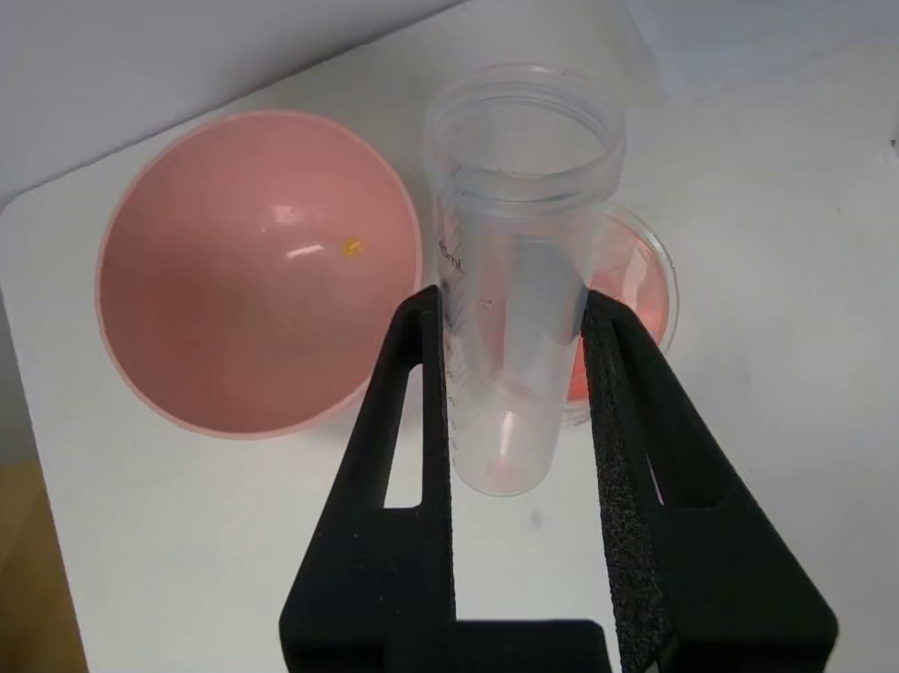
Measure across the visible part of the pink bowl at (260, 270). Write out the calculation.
Physical size ≈ 14.8 cm
Edges: (175, 420), (334, 122)
Size in pixels = √((334 - 175)² + (420 - 122)²) = 338 px
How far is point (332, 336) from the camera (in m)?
0.339
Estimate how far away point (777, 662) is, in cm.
6.4
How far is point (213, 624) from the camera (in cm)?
33.1
